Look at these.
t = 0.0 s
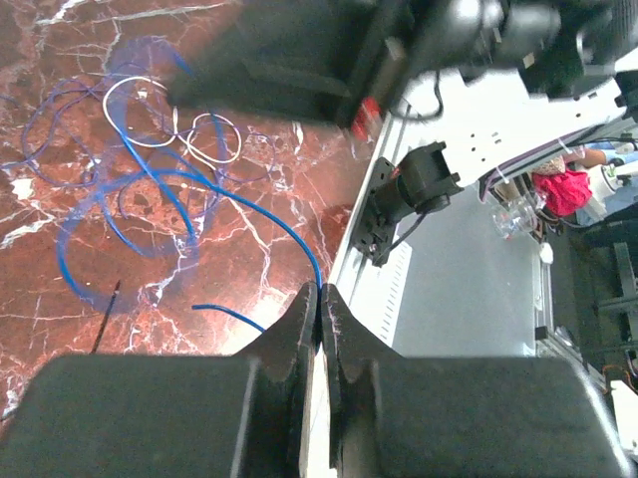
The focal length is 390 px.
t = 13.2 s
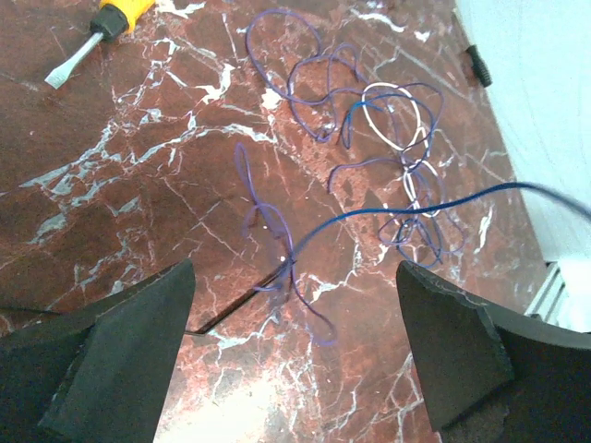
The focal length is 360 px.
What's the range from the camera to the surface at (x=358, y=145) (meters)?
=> Around 0.338m
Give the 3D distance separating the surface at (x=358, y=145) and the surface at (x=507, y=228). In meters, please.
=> Around 0.346m
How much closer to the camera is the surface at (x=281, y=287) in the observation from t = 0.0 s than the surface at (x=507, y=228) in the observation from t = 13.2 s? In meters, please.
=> 0.075m
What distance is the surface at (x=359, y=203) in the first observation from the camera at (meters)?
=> Around 0.611m
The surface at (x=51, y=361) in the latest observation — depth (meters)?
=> Around 0.063m
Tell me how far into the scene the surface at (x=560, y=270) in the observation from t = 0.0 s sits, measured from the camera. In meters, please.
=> Around 1.001m
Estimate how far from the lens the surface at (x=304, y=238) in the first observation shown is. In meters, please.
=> Around 0.520m
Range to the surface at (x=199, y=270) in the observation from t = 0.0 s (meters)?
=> Around 0.416m
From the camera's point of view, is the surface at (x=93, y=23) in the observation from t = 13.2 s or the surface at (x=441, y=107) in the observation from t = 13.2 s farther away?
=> The surface at (x=441, y=107) in the observation from t = 13.2 s
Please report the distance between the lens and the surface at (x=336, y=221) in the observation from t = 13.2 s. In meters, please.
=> Around 0.293m
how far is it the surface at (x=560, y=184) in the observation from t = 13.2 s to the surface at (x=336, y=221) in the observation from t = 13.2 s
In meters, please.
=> Around 0.572m
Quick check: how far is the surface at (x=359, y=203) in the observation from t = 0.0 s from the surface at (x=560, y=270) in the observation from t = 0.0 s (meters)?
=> Around 0.696m
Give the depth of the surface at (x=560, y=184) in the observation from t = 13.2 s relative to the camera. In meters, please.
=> Around 0.647m
